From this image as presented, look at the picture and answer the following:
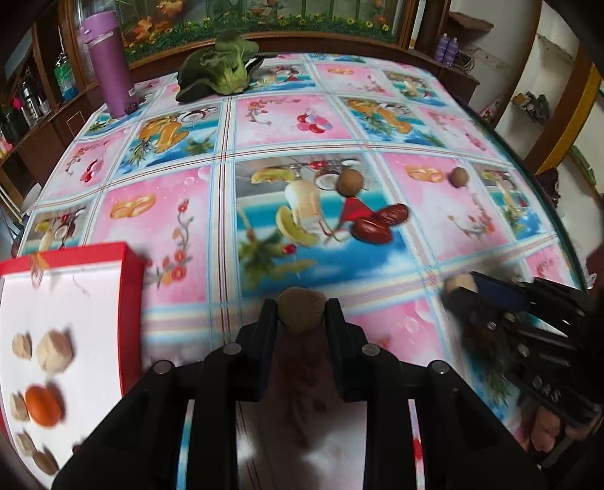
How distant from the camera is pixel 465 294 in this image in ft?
0.387

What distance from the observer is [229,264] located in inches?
5.62

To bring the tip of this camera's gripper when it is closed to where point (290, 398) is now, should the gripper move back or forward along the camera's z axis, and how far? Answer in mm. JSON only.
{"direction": "back", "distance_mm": 25}

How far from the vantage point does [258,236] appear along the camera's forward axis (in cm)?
15.4

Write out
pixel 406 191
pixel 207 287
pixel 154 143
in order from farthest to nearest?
1. pixel 154 143
2. pixel 406 191
3. pixel 207 287

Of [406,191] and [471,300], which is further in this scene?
[406,191]

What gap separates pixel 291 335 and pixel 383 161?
0.177 metres

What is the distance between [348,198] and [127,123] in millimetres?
343

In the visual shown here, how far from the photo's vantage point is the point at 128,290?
10.9 cm

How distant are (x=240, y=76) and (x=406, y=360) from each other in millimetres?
354

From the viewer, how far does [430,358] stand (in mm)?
117

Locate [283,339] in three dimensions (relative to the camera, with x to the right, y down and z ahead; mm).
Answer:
(-9, 51, 122)

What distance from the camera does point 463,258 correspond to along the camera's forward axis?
0.155m

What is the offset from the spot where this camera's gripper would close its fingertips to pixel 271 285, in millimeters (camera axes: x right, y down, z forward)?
(-17, -12, 7)

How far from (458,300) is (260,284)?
0.128 metres

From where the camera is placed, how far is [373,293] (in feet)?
0.454

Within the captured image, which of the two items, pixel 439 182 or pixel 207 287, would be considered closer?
pixel 207 287

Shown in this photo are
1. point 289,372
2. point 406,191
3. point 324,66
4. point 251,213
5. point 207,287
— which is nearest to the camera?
point 289,372

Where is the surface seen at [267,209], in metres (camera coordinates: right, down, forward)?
(-0.023, -0.028, 0.166)

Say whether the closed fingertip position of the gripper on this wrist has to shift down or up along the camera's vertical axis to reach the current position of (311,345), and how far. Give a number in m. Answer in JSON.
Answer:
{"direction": "down", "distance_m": 0.019}

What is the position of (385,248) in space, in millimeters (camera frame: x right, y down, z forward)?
(60, 0, 155)

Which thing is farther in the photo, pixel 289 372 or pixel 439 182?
pixel 439 182

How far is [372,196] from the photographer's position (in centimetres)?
17.8

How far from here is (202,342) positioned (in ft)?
0.383

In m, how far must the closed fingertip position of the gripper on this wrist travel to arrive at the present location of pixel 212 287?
0.054

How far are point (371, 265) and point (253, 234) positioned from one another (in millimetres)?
81

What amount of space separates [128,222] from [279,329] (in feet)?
0.493
